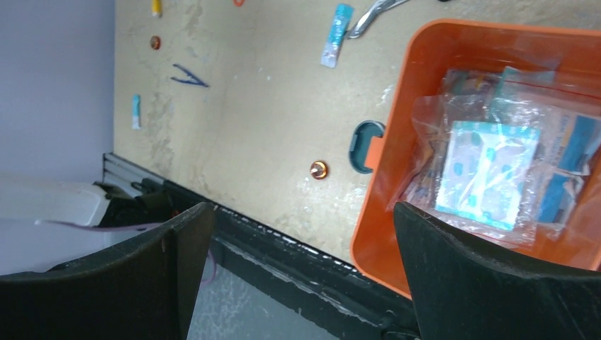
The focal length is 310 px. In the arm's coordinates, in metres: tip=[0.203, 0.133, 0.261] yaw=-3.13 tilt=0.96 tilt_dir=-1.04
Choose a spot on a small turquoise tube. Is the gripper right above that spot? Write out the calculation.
Small turquoise tube: at (343, 14)
Going straight down, the gripper lands at: (417, 174)
Error right in the picture ≈ -0.110 m
Error up in the picture ≈ 0.193 m
Picture right, in the arm's axes = (cos(yaw), sin(yaw)) = (cos(-3.13), sin(-3.13)) = (-1.000, -0.012)
Picture up, in the arm's axes = (-sin(yaw), cos(yaw)) = (0.012, -1.000)
Move = error right × picture right + error up × picture up = -0.110 × (-1.000, -0.012) + 0.193 × (0.012, -1.000) = (0.112, -0.192) m
New position = tip + move = (0.203, 0.133) + (0.112, -0.192) = (0.315, -0.059) m
Distance to move = √(0.112² + (-0.192)²) = 0.222 m
Lined up (within 0.02 m)? 0.222 ≥ 0.02, so no
